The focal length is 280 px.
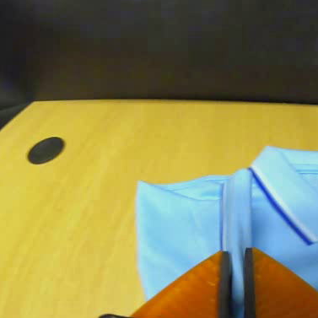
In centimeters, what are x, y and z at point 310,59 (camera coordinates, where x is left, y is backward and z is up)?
(-17.0, -25.7, 13.4)

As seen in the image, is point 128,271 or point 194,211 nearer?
point 128,271

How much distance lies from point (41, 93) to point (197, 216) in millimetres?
337

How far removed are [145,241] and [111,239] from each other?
32 millimetres

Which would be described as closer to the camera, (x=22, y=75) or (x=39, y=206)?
(x=39, y=206)

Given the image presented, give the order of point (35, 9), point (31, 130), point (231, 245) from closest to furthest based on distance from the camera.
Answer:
point (231, 245) → point (35, 9) → point (31, 130)

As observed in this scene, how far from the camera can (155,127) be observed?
1.038 ft

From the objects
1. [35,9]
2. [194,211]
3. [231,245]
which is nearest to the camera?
[231,245]

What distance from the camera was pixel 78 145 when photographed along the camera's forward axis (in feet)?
1.033

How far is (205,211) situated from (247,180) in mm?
49

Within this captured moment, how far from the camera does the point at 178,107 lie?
1.127ft

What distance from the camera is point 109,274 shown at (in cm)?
18.0

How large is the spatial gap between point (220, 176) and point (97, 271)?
0.138 metres

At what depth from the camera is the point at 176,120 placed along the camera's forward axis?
32.3 cm

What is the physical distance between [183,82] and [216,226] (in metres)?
0.214

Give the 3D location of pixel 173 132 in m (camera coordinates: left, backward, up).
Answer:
(-0.016, -0.304, 0.033)

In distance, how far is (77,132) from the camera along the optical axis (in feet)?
1.110

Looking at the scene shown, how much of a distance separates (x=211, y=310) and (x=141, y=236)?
11.4cm

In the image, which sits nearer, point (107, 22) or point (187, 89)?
point (107, 22)

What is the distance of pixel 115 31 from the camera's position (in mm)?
289

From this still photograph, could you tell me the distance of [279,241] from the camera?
172 mm

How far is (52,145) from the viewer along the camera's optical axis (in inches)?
12.82

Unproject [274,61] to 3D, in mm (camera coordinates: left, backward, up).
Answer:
(-129, -273, 130)
